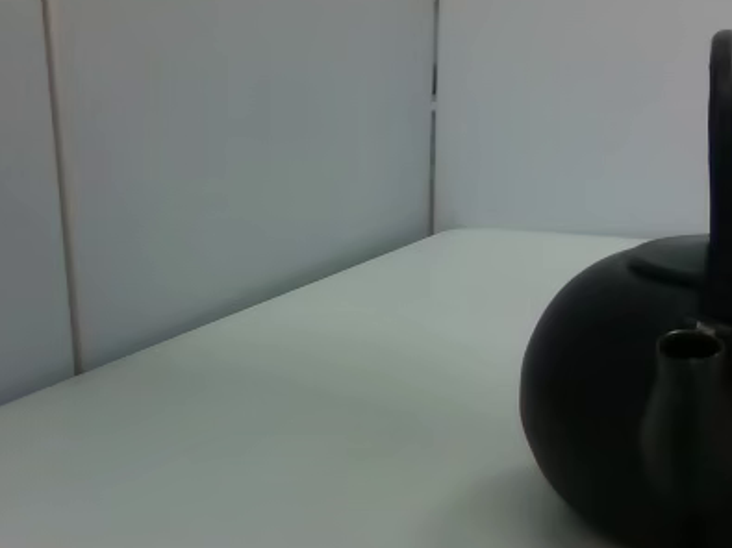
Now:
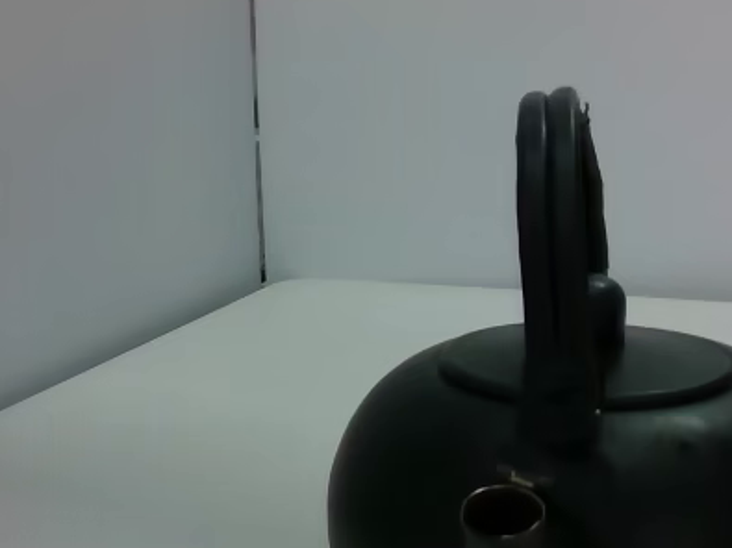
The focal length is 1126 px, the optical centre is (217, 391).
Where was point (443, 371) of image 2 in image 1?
[632, 265]
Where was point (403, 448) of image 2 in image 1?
[595, 327]
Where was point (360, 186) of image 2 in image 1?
[533, 140]
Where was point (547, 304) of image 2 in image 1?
[731, 205]
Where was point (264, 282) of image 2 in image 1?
[432, 231]
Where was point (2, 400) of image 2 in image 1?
[204, 318]
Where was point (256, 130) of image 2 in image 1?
[435, 86]
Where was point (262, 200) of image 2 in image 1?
[435, 153]
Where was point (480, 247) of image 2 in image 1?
[649, 200]
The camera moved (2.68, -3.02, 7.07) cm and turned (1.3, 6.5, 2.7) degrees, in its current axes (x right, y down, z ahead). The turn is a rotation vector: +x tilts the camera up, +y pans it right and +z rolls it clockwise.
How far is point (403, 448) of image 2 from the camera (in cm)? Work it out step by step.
Match in image 1: (595, 327)
Lens distortion: small
Without the rotation = (595, 327) rotated by (-1.3, -6.5, -2.7) degrees = (455, 340)
Parallax in y = 340 - 448 = -108 px
Pixels from centre = 340 - 391 = -51 px
Depth = (focal length × move down - pixels from centre × move ahead) / parallax = (1126 × (-3.02) - (-51) × 7.07) / (-108) = (-3400.52 - (-360.57)) / (-108) = -3039.95 / (-108) = 28.1 cm
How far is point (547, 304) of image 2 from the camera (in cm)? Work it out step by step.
Match in image 1: (731, 205)
Lens distortion: small
Without the rotation = (731, 205) rotated by (-1.3, -6.5, -2.7) degrees = (574, 219)
Parallax in y = 219 - 304 = -85 px
Pixels from centre = 219 - 391 = -172 px
Depth = (focal length × move down - pixels from centre × move ahead) / parallax = (1126 × (-3.02) - (-172) × 7.07) / (-85) = (-3400.52 - (-1216.04)) / (-85) = -2184.48 / (-85) = 25.7 cm
